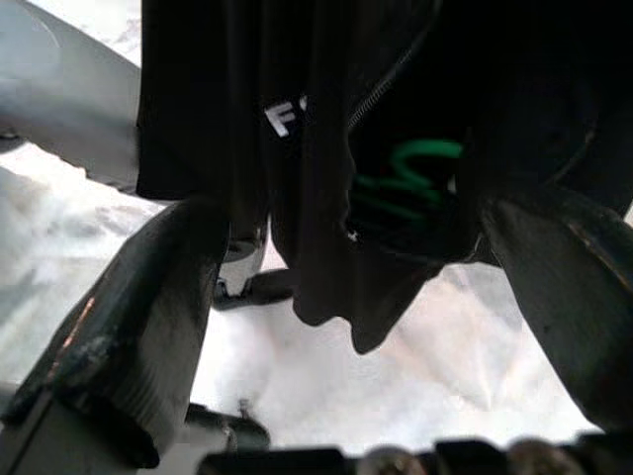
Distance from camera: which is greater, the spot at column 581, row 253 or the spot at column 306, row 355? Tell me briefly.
The spot at column 306, row 355 is deeper.

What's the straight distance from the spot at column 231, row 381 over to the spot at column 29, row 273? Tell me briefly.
roughly 491 millimeters

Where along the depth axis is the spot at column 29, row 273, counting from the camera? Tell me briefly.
Somewhere near 816 millimeters.

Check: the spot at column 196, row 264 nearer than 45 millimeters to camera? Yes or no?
no

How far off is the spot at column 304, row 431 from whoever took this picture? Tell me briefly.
It's 653 millimeters away.

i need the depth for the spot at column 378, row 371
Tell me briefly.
I'd say 693 millimeters.

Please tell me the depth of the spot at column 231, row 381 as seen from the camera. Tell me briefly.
Approximately 694 millimeters.

